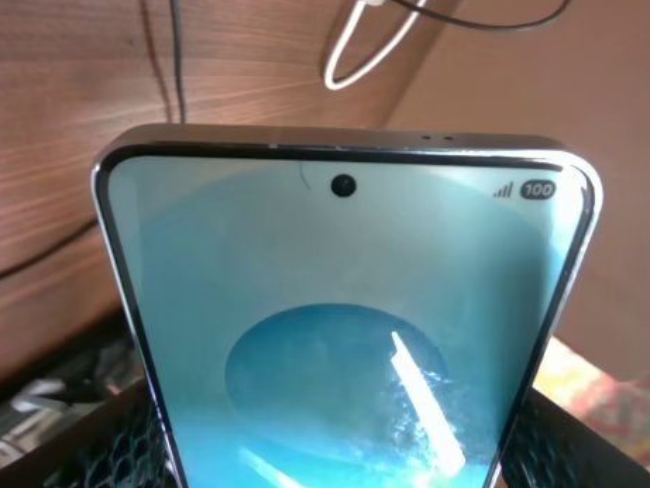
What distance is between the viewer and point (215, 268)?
7.0 cm

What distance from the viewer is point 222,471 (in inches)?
3.80

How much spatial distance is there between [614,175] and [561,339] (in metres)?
0.33

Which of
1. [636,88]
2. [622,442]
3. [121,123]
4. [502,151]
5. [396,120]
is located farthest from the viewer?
[622,442]

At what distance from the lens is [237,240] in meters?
0.07

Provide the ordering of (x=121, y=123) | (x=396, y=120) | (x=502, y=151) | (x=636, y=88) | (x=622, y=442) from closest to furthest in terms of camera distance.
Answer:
1. (x=502, y=151)
2. (x=121, y=123)
3. (x=636, y=88)
4. (x=396, y=120)
5. (x=622, y=442)

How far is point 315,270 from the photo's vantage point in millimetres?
70

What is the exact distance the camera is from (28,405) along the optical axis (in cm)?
36.6

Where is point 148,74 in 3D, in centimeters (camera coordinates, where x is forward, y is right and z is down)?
(27.0, -10.4, -10.0)

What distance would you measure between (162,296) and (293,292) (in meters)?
0.02

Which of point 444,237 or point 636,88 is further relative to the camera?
point 636,88

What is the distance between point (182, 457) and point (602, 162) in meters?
0.79

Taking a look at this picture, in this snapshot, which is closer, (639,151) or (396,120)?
(639,151)

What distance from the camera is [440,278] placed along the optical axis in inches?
2.73

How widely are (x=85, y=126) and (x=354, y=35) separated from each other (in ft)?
1.00

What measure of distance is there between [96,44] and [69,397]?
0.989 ft

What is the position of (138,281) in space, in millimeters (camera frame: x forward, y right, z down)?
(72, -29, 6)

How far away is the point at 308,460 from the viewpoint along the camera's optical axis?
0.09 metres

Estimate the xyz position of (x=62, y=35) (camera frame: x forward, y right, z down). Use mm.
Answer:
(209, -120, -95)

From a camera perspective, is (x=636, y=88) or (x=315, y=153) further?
(x=636, y=88)

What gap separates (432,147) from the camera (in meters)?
0.06

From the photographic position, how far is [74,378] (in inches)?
15.51

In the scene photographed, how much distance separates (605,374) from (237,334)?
976 mm
